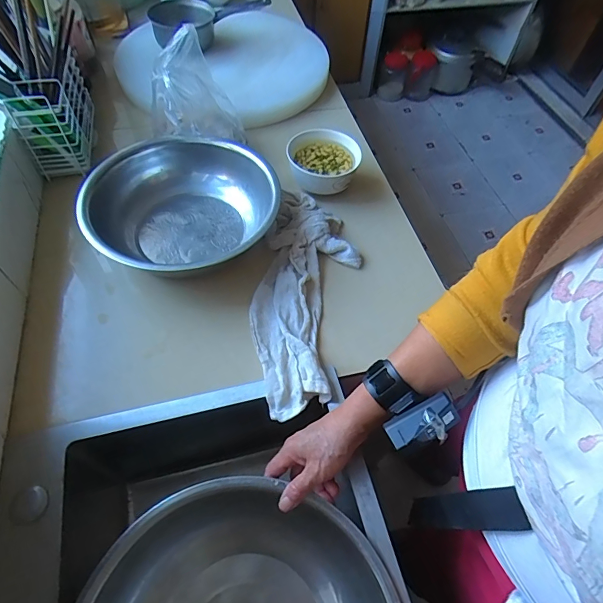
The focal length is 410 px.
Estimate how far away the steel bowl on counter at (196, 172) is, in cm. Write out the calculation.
Opposite edges: (75, 214), (280, 199)
Physical size ~ 31.8 cm
Size in pixels = sqrt((280 - 75)**2 + (214 - 199)**2) = 206 px
Depth = focal length * physical size / size in pixels = 410 * 31.8 / 206 = 63.3 cm
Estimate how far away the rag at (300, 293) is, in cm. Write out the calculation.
Opposite edges: (314, 199), (277, 422)
Physical size ~ 32.7 cm
Size in pixels = sqrt((314 - 277)**2 + (422 - 199)**2) = 226 px
Depth = focal length * physical size / size in pixels = 410 * 32.7 / 226 = 59.3 cm
